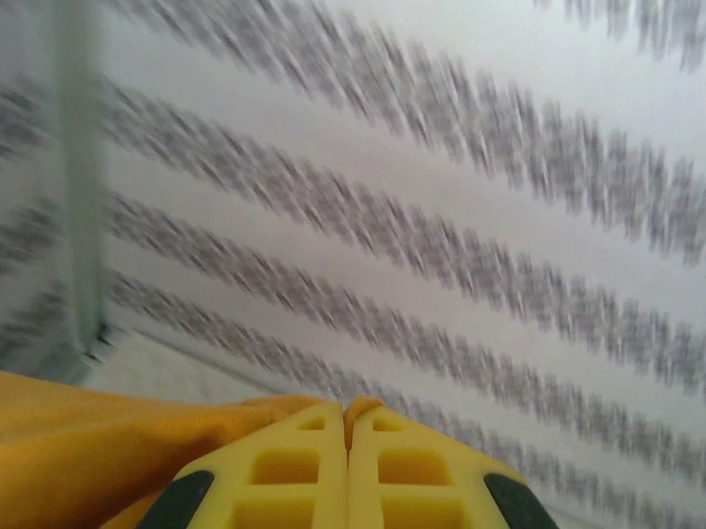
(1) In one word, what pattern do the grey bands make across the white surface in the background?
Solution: Stripes
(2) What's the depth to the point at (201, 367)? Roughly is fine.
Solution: Approximately 65 cm.
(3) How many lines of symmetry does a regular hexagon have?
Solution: A regular hexagon has six lines of symmetry.
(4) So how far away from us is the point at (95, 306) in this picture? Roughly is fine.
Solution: The depth is 63 cm.
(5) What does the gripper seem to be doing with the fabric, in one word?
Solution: Holding
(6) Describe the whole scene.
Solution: A yellow gripper with its jaws together is at the bottom of the view, with orange-yellow cloth at its tips and stretching off to the left. Behind it is a white surface crossed by slanting bands of mottled grey, blurred as if by motion. A pale greenish upright strip runs down the left side.
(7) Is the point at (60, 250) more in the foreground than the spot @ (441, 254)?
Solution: nope
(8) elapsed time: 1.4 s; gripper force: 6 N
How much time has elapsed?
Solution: 1.4 s
